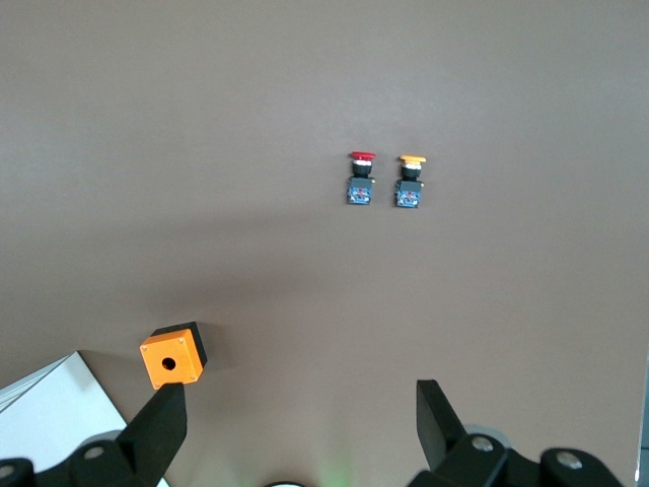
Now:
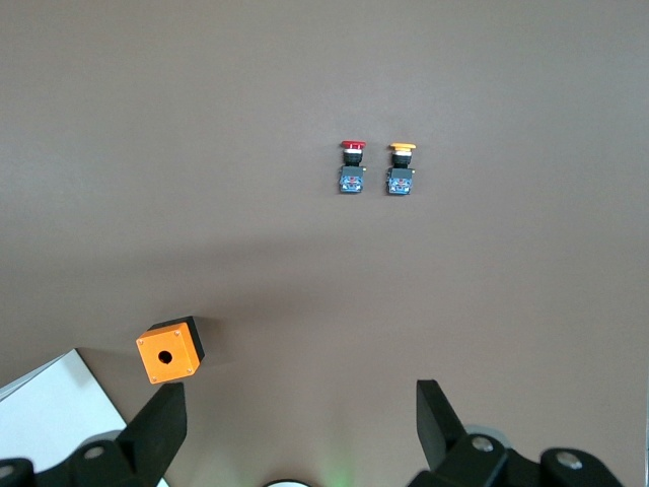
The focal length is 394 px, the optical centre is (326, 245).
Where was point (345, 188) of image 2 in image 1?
[353, 199]
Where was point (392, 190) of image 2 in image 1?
[401, 203]
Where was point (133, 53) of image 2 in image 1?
[140, 55]
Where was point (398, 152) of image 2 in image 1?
[407, 165]
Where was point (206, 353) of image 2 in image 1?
[209, 359]
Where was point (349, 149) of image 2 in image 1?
[358, 161]
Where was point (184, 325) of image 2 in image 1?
[187, 331]
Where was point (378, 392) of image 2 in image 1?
[379, 399]
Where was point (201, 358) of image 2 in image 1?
[204, 364]
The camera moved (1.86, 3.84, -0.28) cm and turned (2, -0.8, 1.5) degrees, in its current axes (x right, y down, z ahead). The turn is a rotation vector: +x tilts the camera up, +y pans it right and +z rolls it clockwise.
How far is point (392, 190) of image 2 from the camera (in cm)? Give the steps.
In image 1: (401, 203)
Lens distortion: small
Without the rotation = (401, 203) rotated by (-2, 0.8, -1.5) degrees = (406, 215)
Parallax in y = 215 - 190 = 25 px
Pixels from centre = 215 - 245 = -30 px
Depth = (focal length × move down - pixels from centre × move ahead) / parallax = (394 × 3.84 - (-30) × (-0.28)) / 25 = (1512.96 - 8.4) / 25 = 1504.56 / 25 = 60.2 cm
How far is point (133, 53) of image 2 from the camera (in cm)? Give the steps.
In image 1: (140, 55)
Lens distortion: small
Without the rotation = (140, 55) rotated by (-2, 0.8, -1.5) degrees = (145, 78)
Parallax in y = 78 - 53 = 25 px
Pixels from centre = 78 - 245 = -167 px
Depth = (focal length × move down - pixels from centre × move ahead) / parallax = (394 × 3.84 - (-167) × (-0.28)) / 25 = (1512.96 - 46.76) / 25 = 1466.2 / 25 = 58.6 cm
